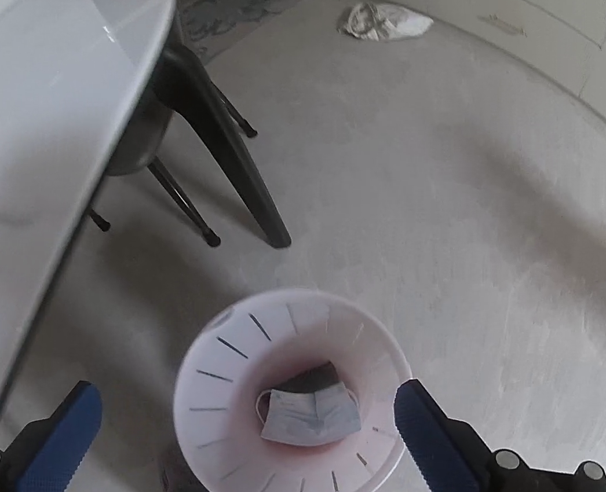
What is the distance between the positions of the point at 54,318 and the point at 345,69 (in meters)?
1.372

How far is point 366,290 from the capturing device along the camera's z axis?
89.2 cm

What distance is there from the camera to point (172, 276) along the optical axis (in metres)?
0.955

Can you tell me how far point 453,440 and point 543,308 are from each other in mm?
983

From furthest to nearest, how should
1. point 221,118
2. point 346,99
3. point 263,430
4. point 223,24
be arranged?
point 223,24 > point 346,99 > point 221,118 > point 263,430

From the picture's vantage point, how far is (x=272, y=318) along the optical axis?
41.8 centimetres

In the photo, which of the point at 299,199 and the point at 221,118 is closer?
the point at 221,118

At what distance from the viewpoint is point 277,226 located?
2.792 feet

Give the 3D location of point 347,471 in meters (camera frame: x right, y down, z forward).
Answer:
(0.062, 0.261, 0.357)

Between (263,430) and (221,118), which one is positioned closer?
(263,430)

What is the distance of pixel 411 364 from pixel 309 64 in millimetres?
1128

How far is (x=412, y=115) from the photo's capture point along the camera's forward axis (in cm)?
112.1

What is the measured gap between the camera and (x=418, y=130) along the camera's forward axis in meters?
1.091

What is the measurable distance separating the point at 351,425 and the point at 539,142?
1.163m

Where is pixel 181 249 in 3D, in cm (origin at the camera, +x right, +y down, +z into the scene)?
(-35.1, 0.6, 99.0)

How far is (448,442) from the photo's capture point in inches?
2.89

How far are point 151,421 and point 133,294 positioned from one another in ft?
1.213

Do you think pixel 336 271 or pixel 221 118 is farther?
pixel 336 271

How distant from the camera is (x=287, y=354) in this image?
523 millimetres

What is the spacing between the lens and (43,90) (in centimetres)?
25.6

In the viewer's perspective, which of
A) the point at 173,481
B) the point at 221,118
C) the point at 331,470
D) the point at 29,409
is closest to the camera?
the point at 331,470

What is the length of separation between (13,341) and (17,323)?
11 millimetres

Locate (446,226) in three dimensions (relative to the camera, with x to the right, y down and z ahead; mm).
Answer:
(405, -63, 944)
